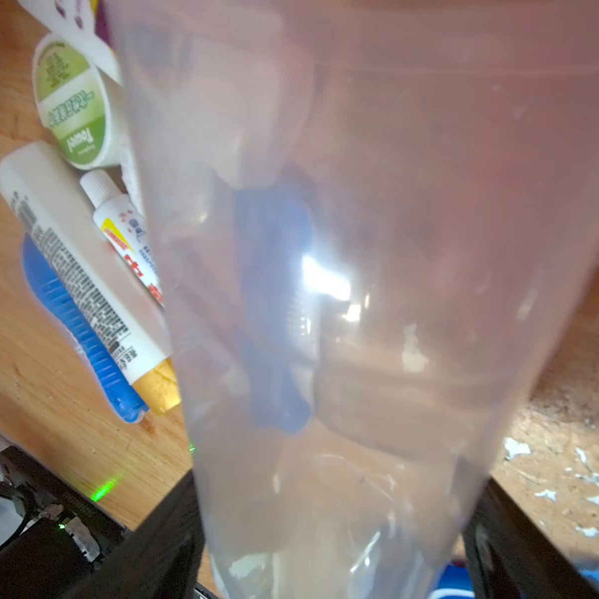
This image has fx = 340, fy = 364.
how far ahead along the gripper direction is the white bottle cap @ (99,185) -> approximately 0.076 m
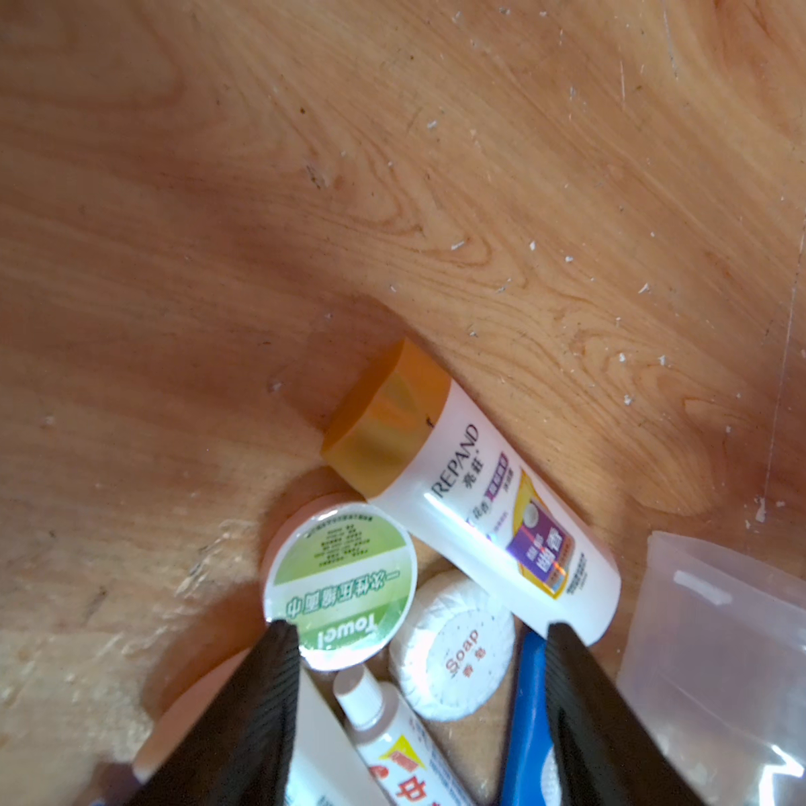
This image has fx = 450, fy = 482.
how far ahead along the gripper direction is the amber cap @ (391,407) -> approximately 0.041 m
